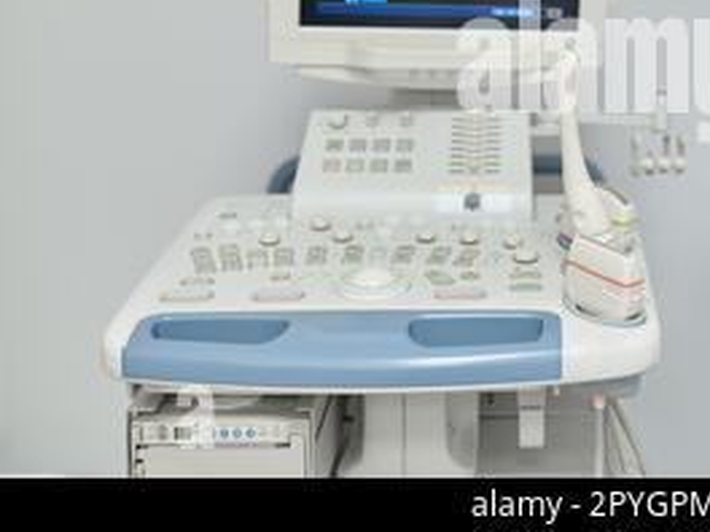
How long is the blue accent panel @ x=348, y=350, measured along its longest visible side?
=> ~0.4 metres
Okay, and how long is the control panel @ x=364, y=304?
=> ~0.5 metres
